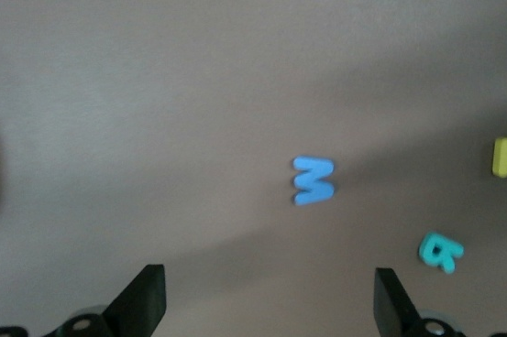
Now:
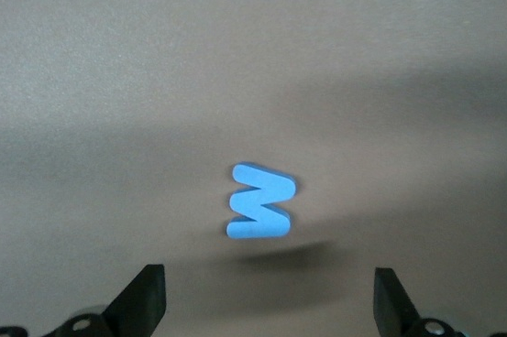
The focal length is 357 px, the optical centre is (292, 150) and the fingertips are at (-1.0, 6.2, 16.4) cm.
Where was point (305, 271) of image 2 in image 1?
[346, 219]
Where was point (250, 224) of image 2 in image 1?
[308, 194]
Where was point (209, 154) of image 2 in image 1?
[277, 153]
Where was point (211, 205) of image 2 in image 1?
[281, 187]
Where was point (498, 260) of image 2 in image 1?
[466, 191]
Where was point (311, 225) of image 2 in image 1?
[347, 186]
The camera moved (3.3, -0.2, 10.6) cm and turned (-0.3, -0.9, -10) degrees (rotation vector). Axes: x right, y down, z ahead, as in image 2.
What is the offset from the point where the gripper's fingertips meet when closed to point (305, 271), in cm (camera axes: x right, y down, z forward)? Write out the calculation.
In image 1: (346, 219)
Lens distortion: small
Corrected for the turn = (346, 219) rotated by (0.3, 0.9, 10) degrees = (339, 226)
Shift in y = 226 − 271 = -45 px
Pixels from centre = 226 − 150 = 76 px
Depth = (focal length × move down − pixels from centre × move ahead) ÷ shift = (357 × (-0.2) − 76 × 10.6) ÷ (-45) = (-71.4 − 805.6) ÷ (-45) = -877 ÷ (-45) = 19.5 cm
Right of the camera = (x − centre x) × depth ÷ focal length = (305 − 292) × 19.5 ÷ 357 = 0.7 cm
Down from the camera = (y − centre y) × depth ÷ focal length = (271 − 150) × 19.5 ÷ 357 = 6.6 cm
From the fingertips = (right, down, depth) − fingertips = (0.7, 6.6, 19.5) − (-1.0, 6.2, 16.4) = (1.7, 0.4, 3.1) cm
Between the fingers? no
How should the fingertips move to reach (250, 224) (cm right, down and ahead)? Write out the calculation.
In image 1: (308, 194)
Lens distortion: small
Corrected for the turn = (308, 194) rotated by (0.3, 0.9, 10) degrees = (306, 195)
Shift in x = 306 − 250 = 56 px
Pixels from centre = 306 − 292 = 14 px
Depth = (focal length × move right − pixels from centre × move ahead) ÷ shift = (357 × 3.3 − 14 × 10.6) ÷ 56 = (1178.1 − 148.4) ÷ 56 = 1029.7 ÷ 56 = 18.4 cm
Right of the camera = (x − centre x) × depth ÷ focal length = (250 − 292) × 18.4 ÷ 357 = -2.2 cm
Down from the camera = (y − centre y) × depth ÷ focal length = (224 − 150) × 18.4 ÷ 357 = 3.8 cm
From the fingertips = (right, down, depth) − fingertips = (-2.2, 3.8, 18.4) − (-1.0, 6.2, 16.4) = (-1.2, -2.4, 2.0) cm
Between the fingers? no
